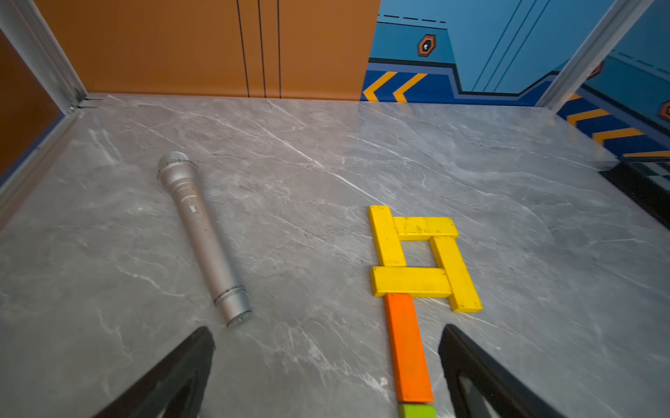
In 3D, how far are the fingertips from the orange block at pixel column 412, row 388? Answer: Around 6.9 in, I'd say.
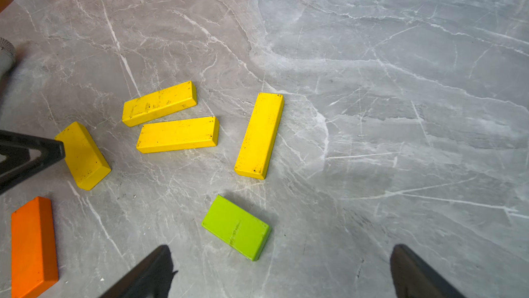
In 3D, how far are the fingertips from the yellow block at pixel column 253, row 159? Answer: Around 5.3 in, I'd say.
